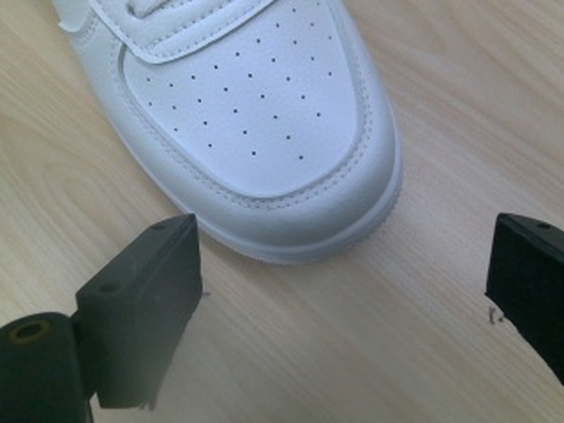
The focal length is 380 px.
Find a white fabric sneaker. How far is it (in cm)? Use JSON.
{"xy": [237, 83], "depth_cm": 11.7}
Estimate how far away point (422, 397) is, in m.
0.16
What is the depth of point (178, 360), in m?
0.17
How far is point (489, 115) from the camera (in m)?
0.18
